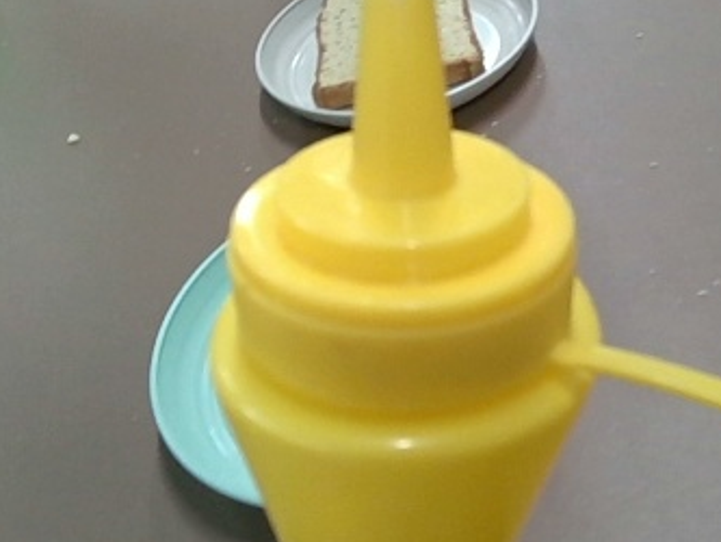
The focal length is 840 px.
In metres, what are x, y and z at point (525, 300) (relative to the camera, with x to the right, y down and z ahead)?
(0.015, 0.003, 0.076)

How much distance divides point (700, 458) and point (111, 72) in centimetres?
53.7

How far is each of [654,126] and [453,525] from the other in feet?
1.468

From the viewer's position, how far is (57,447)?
43.9 cm

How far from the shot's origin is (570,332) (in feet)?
0.271

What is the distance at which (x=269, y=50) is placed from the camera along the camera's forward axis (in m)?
0.609

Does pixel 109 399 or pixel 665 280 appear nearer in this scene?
pixel 665 280

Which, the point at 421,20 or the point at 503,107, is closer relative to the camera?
the point at 421,20

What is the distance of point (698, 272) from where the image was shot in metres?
0.403

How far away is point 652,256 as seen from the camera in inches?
16.43

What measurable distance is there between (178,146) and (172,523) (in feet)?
0.943

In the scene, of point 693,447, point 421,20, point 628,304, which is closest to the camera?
point 421,20

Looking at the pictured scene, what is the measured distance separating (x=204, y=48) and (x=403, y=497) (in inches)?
25.25

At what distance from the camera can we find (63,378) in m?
0.471

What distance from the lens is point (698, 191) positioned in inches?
17.29

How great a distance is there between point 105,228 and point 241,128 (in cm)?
11.2

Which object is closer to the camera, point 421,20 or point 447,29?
point 421,20

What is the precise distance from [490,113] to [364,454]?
476 mm

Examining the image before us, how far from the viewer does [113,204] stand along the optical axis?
56.7 cm

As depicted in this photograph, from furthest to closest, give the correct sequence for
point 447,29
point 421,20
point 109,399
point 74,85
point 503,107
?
point 74,85
point 447,29
point 503,107
point 109,399
point 421,20

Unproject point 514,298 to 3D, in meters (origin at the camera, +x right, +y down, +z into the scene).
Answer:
(0.014, 0.002, 0.076)

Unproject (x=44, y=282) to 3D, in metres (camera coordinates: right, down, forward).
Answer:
(-0.186, 0.007, 0.530)

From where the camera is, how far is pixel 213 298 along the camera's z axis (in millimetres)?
459
